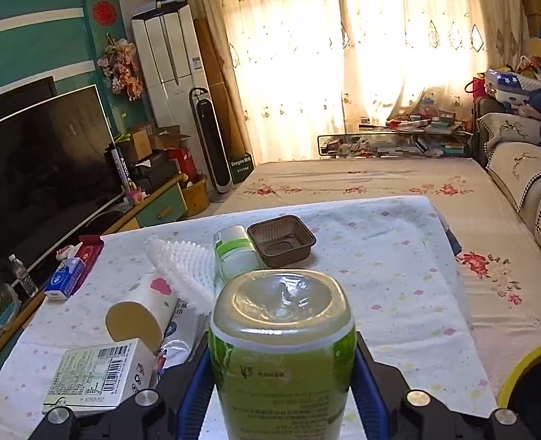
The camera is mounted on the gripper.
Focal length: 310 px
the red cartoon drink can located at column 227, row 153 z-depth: Red cartoon drink can not found.
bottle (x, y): column 282, row 377
